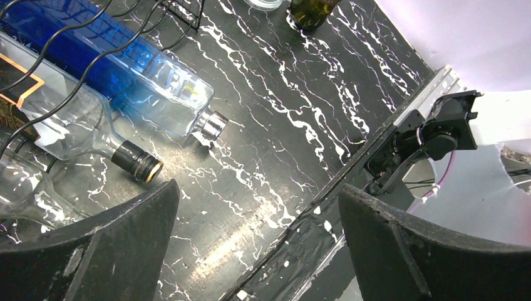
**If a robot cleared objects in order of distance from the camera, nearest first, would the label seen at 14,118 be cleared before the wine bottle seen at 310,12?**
yes

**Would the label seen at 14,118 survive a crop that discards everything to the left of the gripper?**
no

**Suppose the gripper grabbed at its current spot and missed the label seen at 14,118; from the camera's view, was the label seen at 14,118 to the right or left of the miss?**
left

